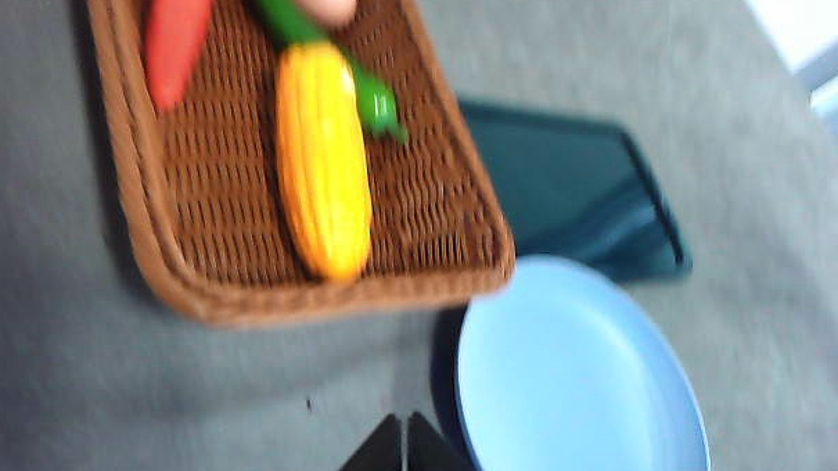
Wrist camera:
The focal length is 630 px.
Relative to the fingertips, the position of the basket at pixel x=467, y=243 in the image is higher.
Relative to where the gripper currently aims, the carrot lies 12.0 centimetres left and 8.4 centimetres up.
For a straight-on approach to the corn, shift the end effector 4.2 centimetres left and 1.9 centimetres up.
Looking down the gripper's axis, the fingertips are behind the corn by 21.4 centimetres.
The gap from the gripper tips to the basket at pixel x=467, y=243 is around 24.1 centimetres.
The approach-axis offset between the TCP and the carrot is 25.1 centimetres.
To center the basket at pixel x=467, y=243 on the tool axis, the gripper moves 3.4 centimetres right and 3.5 centimetres down.
